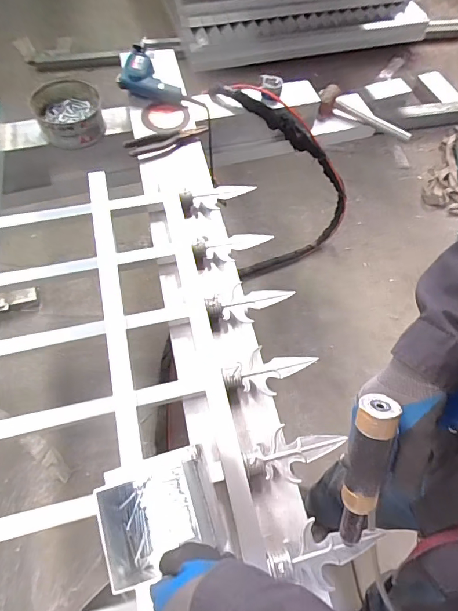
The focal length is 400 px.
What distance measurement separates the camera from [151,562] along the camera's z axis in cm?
45.8

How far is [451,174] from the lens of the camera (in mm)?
1853

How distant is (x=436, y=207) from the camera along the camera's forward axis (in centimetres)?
176.4

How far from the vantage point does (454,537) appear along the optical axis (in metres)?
0.382

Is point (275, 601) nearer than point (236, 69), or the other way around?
point (275, 601)

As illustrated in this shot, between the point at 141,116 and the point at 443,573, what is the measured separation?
3.410ft

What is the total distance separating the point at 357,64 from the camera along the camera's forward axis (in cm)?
240.0

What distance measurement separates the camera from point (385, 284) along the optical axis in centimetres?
155.8

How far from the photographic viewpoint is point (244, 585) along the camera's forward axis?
0.335 metres

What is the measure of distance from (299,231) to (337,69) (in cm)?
131.5

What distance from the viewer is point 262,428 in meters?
0.645

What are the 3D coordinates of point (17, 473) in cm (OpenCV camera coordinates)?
(-62.7, 49.8, 118.8)

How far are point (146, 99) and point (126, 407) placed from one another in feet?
2.802

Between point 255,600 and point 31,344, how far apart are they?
0.535 meters

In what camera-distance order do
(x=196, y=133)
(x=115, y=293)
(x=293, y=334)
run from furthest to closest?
(x=293, y=334) > (x=196, y=133) > (x=115, y=293)

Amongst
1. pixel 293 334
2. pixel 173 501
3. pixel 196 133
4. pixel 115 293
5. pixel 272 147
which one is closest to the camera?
pixel 173 501

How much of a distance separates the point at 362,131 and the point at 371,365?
778 mm

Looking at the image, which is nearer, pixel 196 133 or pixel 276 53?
pixel 196 133

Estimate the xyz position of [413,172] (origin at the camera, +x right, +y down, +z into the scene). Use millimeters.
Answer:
(871, -629, 1896)

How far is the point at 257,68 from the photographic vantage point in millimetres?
2475

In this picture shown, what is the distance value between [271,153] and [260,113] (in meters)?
0.144

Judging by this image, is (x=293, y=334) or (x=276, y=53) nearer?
(x=293, y=334)

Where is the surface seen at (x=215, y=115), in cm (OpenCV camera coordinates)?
(-3.6, -52.9, 111.6)
